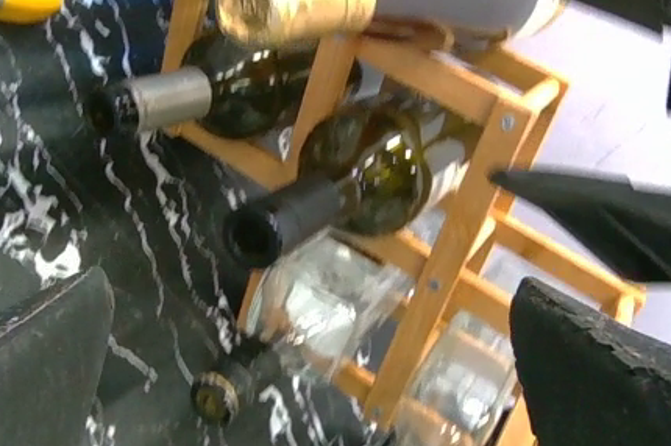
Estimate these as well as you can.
Assuming camera axes x right, y up, z forward, what's the position vector of the amber wine bottle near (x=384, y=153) with respect to the gripper fingertips, in centimeters?
(3.7, 4.3, 19.1)
